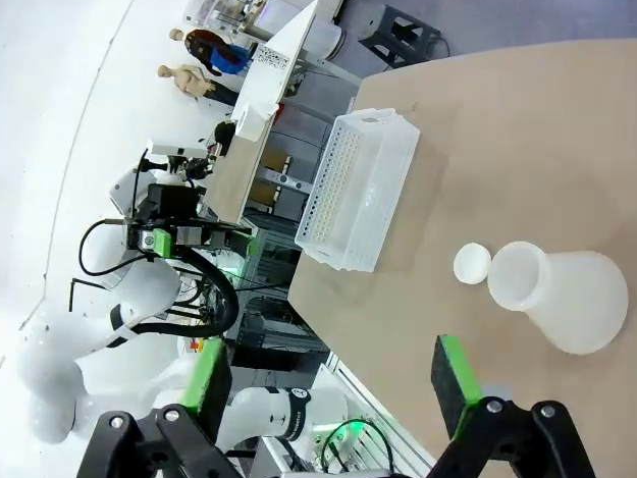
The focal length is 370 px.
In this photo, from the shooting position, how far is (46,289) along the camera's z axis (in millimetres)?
3596

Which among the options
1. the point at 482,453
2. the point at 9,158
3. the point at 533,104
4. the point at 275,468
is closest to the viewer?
the point at 482,453

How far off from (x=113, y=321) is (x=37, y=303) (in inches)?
168.48

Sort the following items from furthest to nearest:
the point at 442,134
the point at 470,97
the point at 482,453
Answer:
the point at 442,134 → the point at 470,97 → the point at 482,453

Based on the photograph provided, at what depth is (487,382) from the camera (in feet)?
1.256

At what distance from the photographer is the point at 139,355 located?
10.017 ft

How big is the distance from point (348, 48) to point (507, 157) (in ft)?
10.994

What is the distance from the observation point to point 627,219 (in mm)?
280

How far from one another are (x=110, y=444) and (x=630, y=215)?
43.3cm

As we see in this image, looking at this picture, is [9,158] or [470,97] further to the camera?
[9,158]

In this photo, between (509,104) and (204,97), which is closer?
(509,104)

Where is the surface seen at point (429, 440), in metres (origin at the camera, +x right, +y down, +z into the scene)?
(0.148, 0.268, 0.424)

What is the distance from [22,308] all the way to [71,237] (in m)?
1.053

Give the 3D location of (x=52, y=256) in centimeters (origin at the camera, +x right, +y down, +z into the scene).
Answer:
(-317.2, 19.3, 359.0)

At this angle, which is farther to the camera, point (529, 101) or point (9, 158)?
point (9, 158)

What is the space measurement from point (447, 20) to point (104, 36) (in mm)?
3752

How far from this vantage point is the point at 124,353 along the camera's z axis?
9.809 ft

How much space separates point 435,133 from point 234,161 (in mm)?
1492

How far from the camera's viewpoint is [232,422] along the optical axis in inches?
25.09

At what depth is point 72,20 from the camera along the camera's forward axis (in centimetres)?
310.7

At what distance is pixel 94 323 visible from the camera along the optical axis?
60.1 centimetres

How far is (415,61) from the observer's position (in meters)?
2.087

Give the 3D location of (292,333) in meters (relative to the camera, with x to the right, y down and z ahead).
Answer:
(-0.154, 0.549, 2.087)
